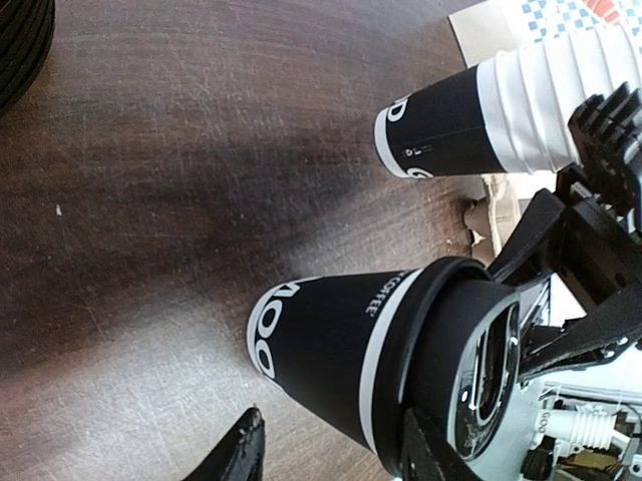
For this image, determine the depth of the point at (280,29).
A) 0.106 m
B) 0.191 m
B
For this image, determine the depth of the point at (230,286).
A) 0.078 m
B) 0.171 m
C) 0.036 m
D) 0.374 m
B
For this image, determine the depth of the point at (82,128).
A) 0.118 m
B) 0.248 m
A
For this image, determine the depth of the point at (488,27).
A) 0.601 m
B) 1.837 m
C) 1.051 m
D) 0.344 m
D
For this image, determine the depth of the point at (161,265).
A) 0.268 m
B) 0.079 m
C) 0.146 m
C
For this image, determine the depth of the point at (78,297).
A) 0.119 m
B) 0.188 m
A
